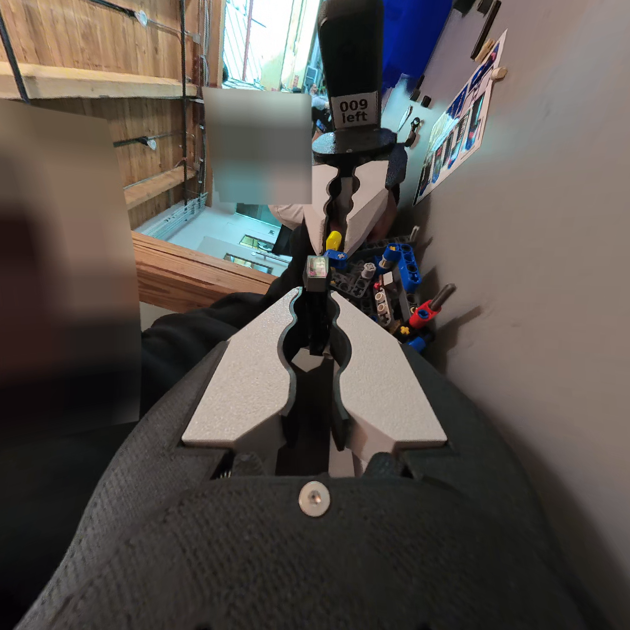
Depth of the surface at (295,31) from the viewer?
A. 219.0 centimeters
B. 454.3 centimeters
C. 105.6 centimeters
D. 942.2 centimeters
B
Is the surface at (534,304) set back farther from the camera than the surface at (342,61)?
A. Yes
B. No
B
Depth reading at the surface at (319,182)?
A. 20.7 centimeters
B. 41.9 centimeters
A
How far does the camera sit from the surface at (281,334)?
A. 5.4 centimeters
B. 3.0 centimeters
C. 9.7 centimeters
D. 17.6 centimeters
C
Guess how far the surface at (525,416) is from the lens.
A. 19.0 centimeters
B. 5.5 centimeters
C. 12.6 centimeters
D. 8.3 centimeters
D
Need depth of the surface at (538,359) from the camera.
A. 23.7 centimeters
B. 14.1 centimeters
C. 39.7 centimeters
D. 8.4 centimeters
D
